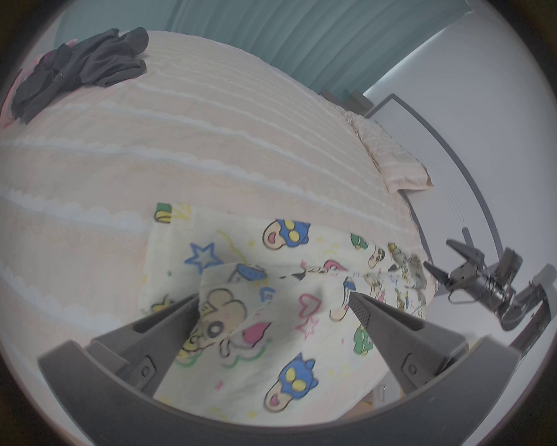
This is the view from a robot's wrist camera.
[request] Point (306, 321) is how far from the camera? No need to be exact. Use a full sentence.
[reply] The range from the camera to point (306, 321) is 5 inches.
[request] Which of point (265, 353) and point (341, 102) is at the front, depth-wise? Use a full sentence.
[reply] For point (265, 353) versus point (341, 102), closer to the camera is point (265, 353).
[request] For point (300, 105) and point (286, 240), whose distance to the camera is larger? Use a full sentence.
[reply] Depth comparison of point (300, 105) and point (286, 240): the farther is point (300, 105).
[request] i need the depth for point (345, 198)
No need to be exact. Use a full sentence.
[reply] In this image, the depth of point (345, 198) is roughly 11 inches.
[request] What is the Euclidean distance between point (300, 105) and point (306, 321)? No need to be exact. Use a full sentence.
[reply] The distance separating point (300, 105) and point (306, 321) is roughly 23 inches.
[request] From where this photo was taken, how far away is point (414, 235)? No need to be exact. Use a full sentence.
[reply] The camera depth at point (414, 235) is 23 inches.
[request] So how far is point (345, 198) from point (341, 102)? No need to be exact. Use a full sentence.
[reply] Point (345, 198) and point (341, 102) sit about 65 inches from each other.
